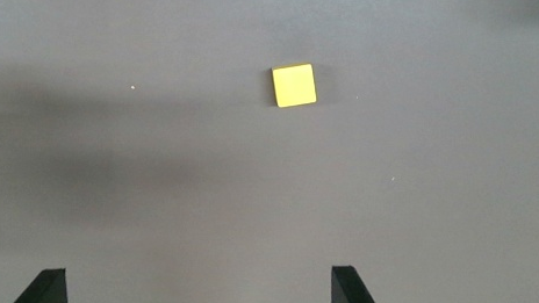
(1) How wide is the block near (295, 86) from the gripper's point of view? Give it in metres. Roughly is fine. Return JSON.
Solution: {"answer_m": 0.05}
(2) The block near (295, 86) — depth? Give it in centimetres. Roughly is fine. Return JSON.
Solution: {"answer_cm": 57}
